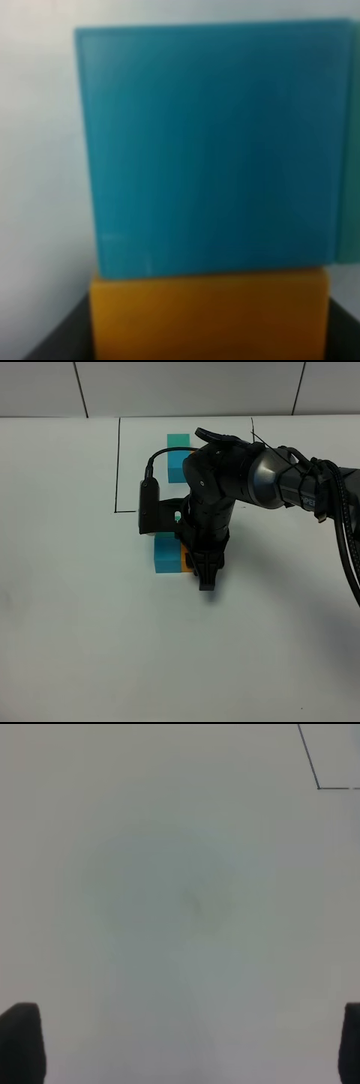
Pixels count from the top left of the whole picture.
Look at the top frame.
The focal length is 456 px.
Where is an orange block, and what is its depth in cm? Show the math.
Position in the image: (209, 319)
Edge pixels: (91, 313), (327, 313)
Apparent size = 327 - 91 = 236 px
Real size ≈ 4.5 cm
Depth = focal length * real size / apparent size = 456 * 4.5 / 236 = 8.7 cm
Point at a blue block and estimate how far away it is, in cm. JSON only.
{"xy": [214, 149], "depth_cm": 8.0}
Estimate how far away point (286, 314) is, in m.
0.089
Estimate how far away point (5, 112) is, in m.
0.105
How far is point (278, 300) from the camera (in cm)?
8.8
